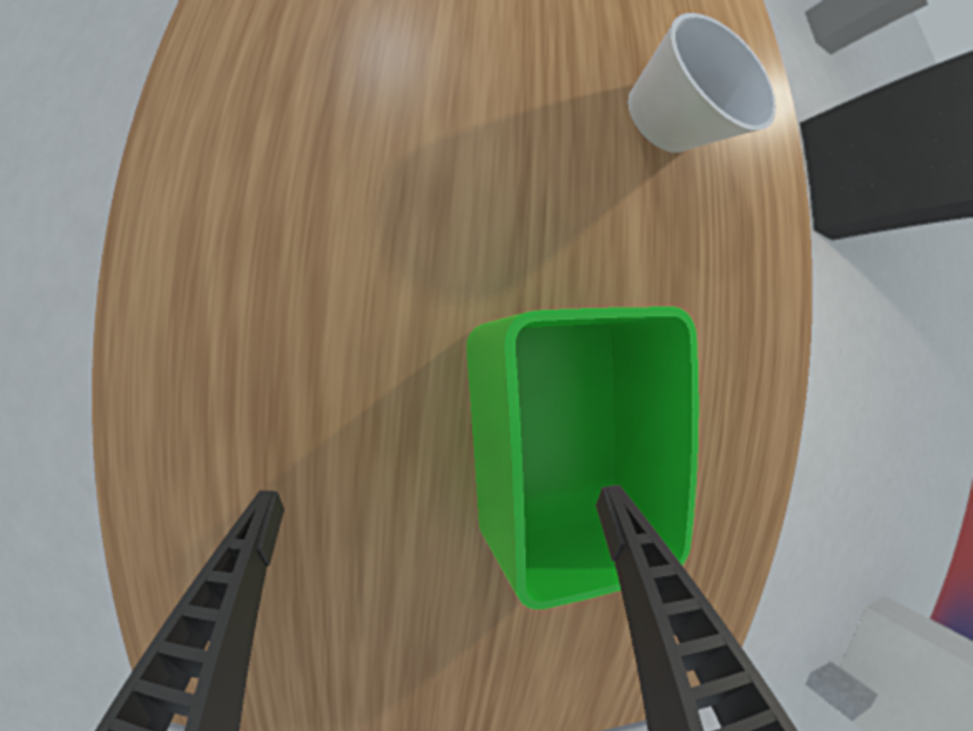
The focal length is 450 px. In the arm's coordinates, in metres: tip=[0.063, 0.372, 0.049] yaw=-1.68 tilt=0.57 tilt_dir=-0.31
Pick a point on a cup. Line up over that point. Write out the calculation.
Cup: pixel (717, 72)
Going straight down, the gripper lands at: (410, 425)
Offset right in the image ≈ 0.203 m
Offset up in the image ≈ 0.233 m
Image right, in the arm's axes = (cos(yaw), sin(yaw)) = (cos(-1.68), sin(-1.68)) = (-0.109, -0.994)
Image up, in the arm's axes = (-sin(yaw), cos(yaw)) = (0.994, -0.109)
Move = offset right × image right + offset up × image up = 0.203 × (-0.109, -0.994) + 0.233 × (0.994, -0.109) = (0.209, -0.227) m
New position = tip + move = (0.063, 0.372) + (0.209, -0.227) = (0.272, 0.145) m
Length of the move = √(0.209² + (-0.227)²) = 0.309 m
Already lined up (within 0.02 m)? 0.309 ≥ 0.02, so no
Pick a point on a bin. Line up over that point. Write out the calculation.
Bin: pixel (581, 438)
Going straight down, the gripper lands at: (410, 425)
Offset right in the image ≈ 0.100 m
Offset up in the image ≈ -0.012 m
Image right, in the arm's axes = (cos(yaw), sin(yaw)) = (cos(-1.68), sin(-1.68)) = (-0.109, -0.994)
Image up, in the arm's axes = (-sin(yaw), cos(yaw)) = (0.994, -0.109)
Move = offset right × image right + offset up × image up = 0.100 × (-0.109, -0.994) + (-0.012) × (0.994, -0.109) = (-0.023, -0.098) m
New position = tip + move = (0.063, 0.372) + (-0.023, -0.098) = (0.040, 0.274) m
Length of the move = √((-0.023)² + (-0.098)²) = 0.101 m
Already lined up (within 0.02 m)? 0.101 ≥ 0.02, so no
